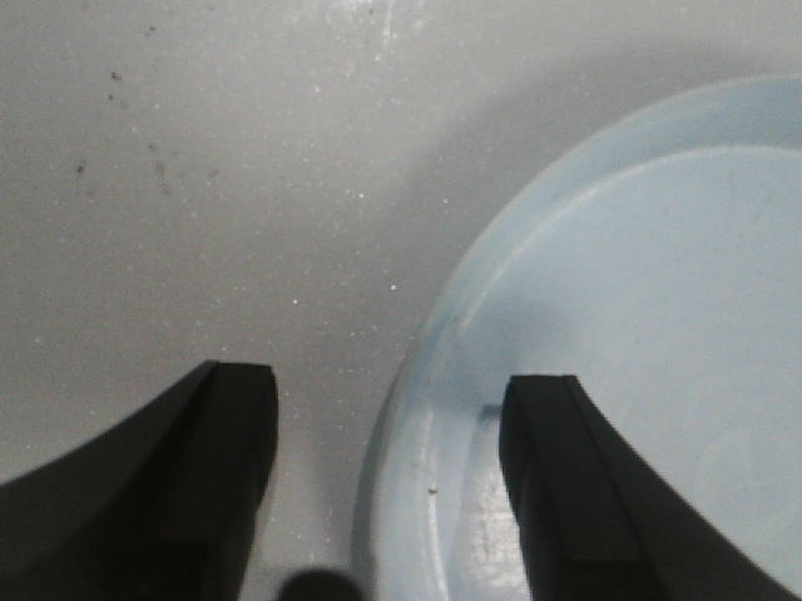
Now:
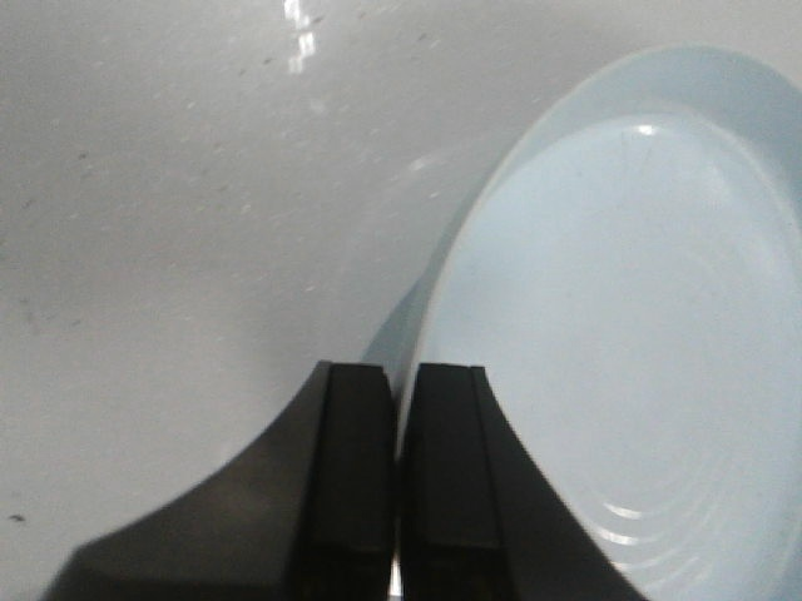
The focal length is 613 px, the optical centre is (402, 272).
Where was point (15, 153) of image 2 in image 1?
out of view
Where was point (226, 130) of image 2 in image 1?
out of view
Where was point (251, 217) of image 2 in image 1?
[421, 32]
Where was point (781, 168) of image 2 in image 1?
out of view
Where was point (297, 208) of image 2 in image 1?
[478, 20]
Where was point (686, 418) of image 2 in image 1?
out of view
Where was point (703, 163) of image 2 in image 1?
out of view
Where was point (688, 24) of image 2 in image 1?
out of view
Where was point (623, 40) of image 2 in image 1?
out of view
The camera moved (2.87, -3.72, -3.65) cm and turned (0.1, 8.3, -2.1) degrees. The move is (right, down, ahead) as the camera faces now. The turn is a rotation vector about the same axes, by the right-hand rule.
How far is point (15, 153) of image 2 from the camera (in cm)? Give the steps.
In image 1: out of view, so can't triangulate
Depth by eye ≈ 15.6 cm
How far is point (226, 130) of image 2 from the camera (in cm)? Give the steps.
In image 1: out of view, so can't triangulate
Depth by eye ≈ 16.9 cm
